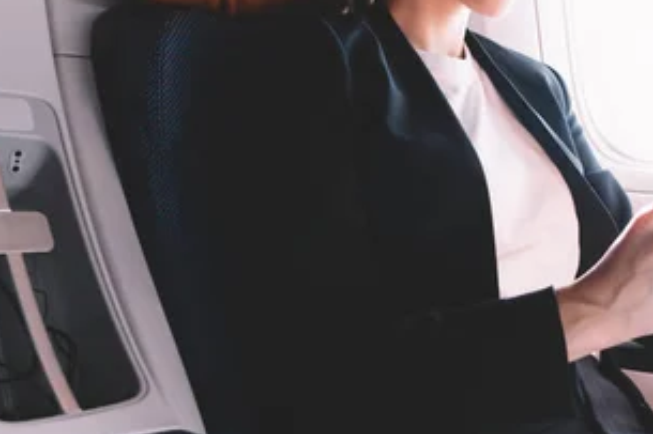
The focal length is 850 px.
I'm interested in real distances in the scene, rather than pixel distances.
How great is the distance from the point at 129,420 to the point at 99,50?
537 mm

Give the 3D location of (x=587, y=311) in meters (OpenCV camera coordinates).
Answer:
(0.28, 0.10, 0.89)

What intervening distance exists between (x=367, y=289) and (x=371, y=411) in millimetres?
134

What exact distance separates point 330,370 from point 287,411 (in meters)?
0.12

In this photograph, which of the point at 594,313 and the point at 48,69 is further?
the point at 48,69

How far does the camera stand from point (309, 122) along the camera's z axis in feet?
3.44

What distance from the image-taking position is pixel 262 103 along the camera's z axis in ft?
3.72

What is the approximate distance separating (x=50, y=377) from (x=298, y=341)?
0.34m

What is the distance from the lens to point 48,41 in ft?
4.12

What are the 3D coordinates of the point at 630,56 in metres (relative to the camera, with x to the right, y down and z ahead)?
(0.71, -0.37, 1.92)

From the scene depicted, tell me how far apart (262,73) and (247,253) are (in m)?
0.25

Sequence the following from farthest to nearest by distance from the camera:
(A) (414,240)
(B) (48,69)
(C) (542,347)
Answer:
(B) (48,69) → (A) (414,240) → (C) (542,347)

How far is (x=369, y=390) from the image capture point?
3.07ft

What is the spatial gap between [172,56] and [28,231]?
0.30m

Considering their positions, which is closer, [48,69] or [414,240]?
[414,240]

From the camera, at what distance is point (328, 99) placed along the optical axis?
106 cm

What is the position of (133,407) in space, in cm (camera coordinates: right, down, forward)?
(-24, 24, 111)

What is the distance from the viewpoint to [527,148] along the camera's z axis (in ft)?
4.08

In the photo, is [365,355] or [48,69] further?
[48,69]

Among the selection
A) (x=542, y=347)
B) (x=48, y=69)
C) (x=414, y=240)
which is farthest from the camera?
(x=48, y=69)

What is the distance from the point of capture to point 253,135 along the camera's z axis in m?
1.12

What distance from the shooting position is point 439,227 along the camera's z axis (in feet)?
3.43

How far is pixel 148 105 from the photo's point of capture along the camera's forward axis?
3.81 ft
